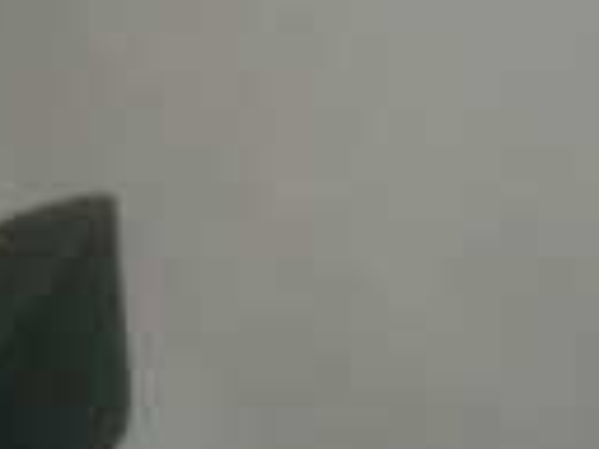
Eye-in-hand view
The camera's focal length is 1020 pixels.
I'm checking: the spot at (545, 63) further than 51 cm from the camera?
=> No.
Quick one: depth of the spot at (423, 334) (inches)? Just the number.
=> 6.8
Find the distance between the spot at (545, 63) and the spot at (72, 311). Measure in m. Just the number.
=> 0.155
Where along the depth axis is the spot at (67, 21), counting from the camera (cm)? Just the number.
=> 23.5
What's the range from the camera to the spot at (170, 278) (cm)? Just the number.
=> 18.5
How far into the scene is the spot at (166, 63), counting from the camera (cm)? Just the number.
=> 22.3
